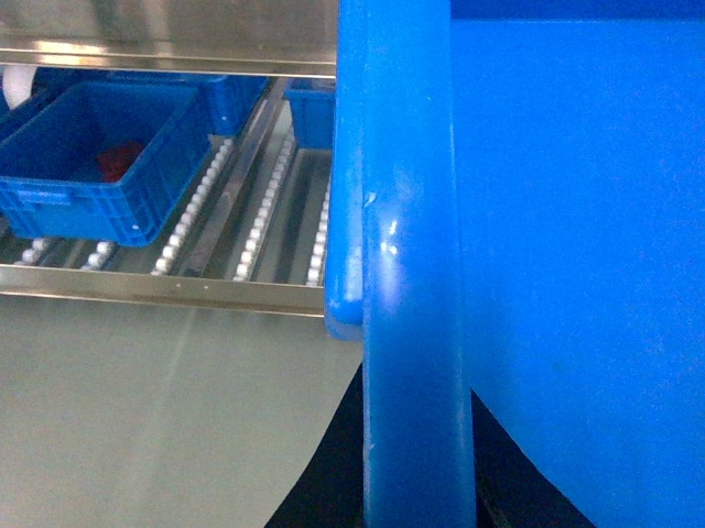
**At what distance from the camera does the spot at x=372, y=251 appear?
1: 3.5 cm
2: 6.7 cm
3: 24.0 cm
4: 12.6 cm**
2

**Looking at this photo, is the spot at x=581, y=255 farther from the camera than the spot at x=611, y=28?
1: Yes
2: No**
2

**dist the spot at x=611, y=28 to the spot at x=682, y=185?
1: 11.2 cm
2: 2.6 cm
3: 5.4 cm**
1

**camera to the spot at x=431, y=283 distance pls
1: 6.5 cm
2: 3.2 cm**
1

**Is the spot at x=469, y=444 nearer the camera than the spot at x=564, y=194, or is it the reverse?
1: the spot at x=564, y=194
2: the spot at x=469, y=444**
2

